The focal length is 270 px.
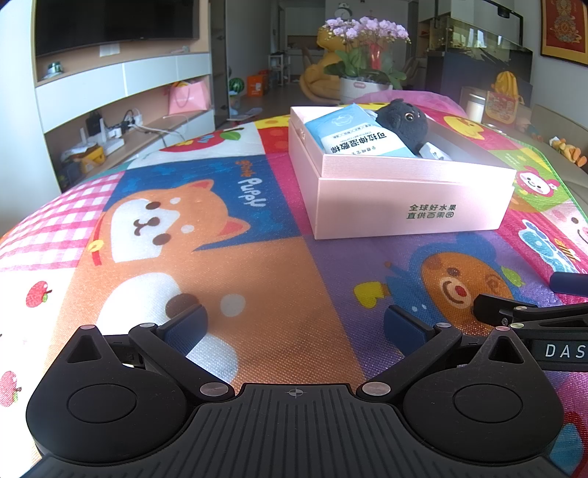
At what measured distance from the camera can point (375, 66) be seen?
103.3 cm

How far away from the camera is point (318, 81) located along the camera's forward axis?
1677mm

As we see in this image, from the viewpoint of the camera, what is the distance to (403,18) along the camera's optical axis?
369.3cm

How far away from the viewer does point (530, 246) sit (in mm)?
208

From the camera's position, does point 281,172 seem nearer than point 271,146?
Yes

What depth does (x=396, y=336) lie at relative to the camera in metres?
0.124

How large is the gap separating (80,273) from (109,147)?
4.781 ft

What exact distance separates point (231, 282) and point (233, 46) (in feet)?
13.285

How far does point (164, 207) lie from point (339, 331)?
20.8 centimetres

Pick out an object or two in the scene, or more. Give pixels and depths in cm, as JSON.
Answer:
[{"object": "colourful play mat", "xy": [257, 276], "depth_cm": 18.3}, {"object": "blue wipes packet", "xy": [358, 132], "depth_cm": 21.0}, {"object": "black plush toy", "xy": [402, 121], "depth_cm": 27.7}, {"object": "pink cardboard box", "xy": [408, 200], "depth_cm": 19.7}, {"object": "potted orchid", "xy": [364, 52], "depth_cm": 101.0}]

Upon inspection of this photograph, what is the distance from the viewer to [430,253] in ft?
0.662

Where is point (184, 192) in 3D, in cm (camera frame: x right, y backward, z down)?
(-11.9, -27.8, -5.4)

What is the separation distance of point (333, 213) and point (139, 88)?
1.582 meters

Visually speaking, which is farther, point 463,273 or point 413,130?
point 413,130

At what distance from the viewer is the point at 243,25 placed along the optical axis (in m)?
3.123

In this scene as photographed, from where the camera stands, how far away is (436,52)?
68.53 inches

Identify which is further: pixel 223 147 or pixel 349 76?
pixel 349 76

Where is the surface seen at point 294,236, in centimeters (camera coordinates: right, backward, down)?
(0.0, -21.7, -0.4)
